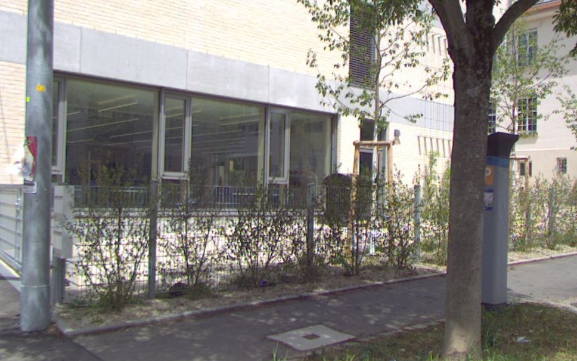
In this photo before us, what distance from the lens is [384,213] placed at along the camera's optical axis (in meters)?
8.96

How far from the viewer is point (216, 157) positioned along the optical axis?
134 ft

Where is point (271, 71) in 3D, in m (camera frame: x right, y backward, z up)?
(-0.47, -16.03, 2.82)

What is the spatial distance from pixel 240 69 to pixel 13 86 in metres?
5.75

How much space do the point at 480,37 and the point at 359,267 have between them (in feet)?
15.0

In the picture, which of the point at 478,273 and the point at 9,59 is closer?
the point at 478,273

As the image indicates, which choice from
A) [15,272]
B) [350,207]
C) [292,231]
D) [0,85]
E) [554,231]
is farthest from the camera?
[554,231]

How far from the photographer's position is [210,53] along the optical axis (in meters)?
14.7

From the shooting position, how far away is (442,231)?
32.9 ft

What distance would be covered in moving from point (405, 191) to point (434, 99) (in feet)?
42.4

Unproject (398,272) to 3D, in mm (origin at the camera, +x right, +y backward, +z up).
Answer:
(1604, -8760, -1303)

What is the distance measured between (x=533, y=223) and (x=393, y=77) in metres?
4.28

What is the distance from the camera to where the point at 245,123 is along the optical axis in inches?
840

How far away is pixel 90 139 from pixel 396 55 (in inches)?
844

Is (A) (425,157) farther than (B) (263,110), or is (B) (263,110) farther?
(A) (425,157)

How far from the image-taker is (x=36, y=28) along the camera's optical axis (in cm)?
542

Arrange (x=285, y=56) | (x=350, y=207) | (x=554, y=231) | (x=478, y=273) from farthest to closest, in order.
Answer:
(x=285, y=56) → (x=554, y=231) → (x=350, y=207) → (x=478, y=273)

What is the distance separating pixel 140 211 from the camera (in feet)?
19.9

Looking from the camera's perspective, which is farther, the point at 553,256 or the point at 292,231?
the point at 553,256

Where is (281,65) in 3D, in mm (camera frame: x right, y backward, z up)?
(-194, -16297, 3049)

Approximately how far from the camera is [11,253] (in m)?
9.39

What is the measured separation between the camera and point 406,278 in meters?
8.58

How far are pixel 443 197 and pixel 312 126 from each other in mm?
9295
